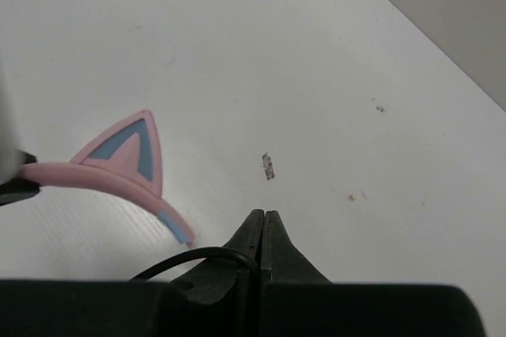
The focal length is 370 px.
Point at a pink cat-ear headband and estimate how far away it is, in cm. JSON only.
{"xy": [119, 164], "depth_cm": 20.8}
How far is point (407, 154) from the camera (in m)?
0.448
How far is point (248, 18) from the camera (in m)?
0.479
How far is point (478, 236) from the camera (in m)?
0.426
